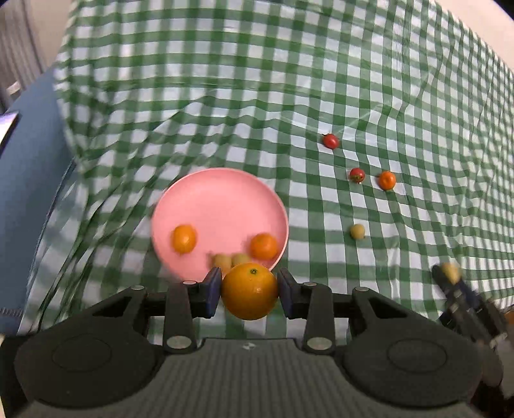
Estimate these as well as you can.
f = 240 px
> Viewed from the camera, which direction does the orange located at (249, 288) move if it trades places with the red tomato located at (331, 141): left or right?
right
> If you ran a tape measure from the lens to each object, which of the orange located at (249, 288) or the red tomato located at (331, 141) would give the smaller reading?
the orange
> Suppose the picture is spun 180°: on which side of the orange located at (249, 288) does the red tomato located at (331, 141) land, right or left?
left
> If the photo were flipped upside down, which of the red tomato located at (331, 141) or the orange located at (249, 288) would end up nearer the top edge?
the orange
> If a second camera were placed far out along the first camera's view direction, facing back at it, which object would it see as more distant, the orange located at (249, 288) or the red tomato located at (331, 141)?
the orange
